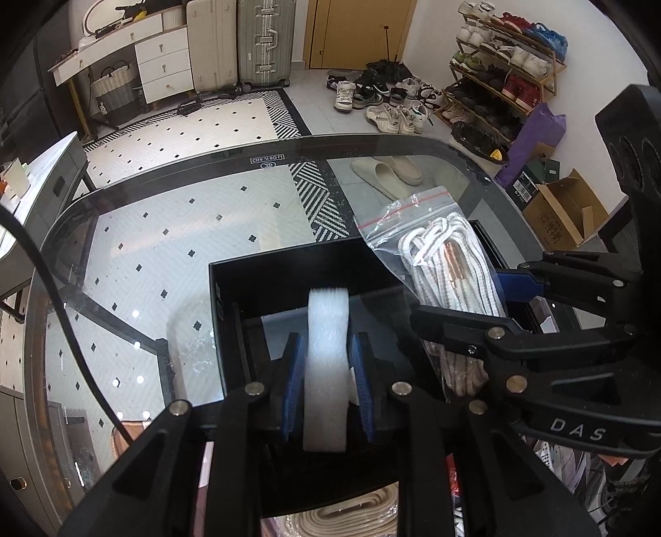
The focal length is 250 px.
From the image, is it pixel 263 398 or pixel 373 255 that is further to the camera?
pixel 373 255

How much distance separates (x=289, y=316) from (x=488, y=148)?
1017 millimetres

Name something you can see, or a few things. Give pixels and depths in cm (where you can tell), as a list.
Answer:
- black open box (289, 273): 14.5 cm
- glass table (165, 231)
- white foam strip (327, 364): 12.7 cm
- coiled beige strap (355, 512)

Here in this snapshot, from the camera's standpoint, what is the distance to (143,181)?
0.245m

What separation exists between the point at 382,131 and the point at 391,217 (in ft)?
4.019

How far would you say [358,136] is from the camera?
1.059 ft

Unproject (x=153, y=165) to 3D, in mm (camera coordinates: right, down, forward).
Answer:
(-792, -493, 863)

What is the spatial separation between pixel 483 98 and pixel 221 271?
178.4cm

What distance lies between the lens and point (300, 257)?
0.138 m

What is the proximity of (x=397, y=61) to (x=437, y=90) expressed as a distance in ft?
2.166

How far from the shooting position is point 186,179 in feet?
0.873

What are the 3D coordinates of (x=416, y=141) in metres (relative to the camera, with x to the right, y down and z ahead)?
(0.140, -0.214, 0.352)

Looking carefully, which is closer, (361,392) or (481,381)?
(361,392)

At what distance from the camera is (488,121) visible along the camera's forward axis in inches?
41.38

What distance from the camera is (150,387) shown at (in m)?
0.142

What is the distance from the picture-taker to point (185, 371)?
156 mm

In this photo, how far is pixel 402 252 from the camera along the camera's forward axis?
11.8 centimetres

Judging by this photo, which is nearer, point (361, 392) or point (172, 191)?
point (361, 392)
